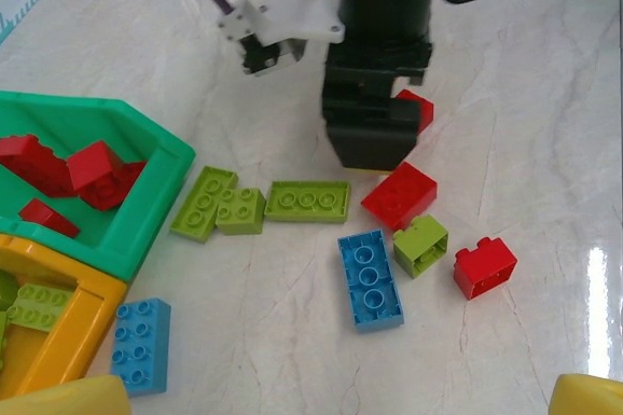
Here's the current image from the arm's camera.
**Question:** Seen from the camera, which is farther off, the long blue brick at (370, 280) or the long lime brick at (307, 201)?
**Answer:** The long lime brick is deeper.

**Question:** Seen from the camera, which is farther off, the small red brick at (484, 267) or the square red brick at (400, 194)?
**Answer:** The square red brick is deeper.

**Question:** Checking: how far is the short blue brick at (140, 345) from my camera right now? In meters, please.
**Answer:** About 0.285 m.

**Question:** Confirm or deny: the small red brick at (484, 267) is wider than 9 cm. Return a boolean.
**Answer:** false

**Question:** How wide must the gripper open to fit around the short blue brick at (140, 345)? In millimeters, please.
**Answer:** roughly 37 mm

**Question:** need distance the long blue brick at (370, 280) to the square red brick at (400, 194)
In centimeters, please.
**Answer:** That's roughly 6.7 cm.

